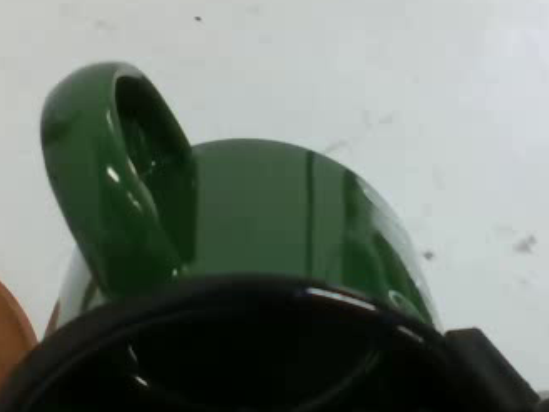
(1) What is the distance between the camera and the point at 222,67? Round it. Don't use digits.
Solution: fifty centimetres
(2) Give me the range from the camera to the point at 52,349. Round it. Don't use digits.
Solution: fourteen centimetres
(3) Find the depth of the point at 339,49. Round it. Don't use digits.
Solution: fifty-two centimetres
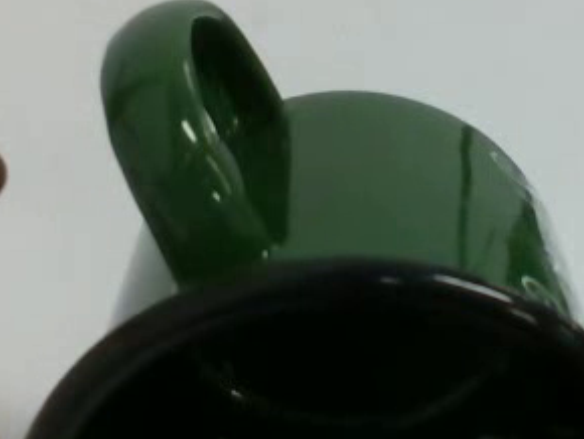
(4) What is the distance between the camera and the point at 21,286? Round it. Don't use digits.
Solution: forty centimetres
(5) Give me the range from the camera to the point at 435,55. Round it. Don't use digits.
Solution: fifty-three centimetres
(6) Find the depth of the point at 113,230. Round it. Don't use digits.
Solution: forty-three centimetres
